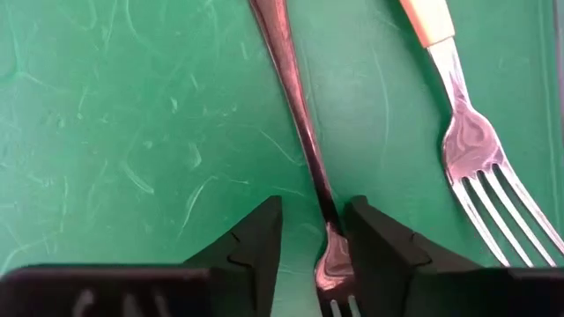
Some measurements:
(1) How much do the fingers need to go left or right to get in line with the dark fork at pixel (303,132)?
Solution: left: 0.5 cm
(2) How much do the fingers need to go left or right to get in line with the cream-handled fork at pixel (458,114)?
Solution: right: 4.6 cm
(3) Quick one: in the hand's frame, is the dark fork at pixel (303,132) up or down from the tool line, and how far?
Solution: up: 3.1 cm
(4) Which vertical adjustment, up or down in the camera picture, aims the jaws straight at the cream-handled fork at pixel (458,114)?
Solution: up
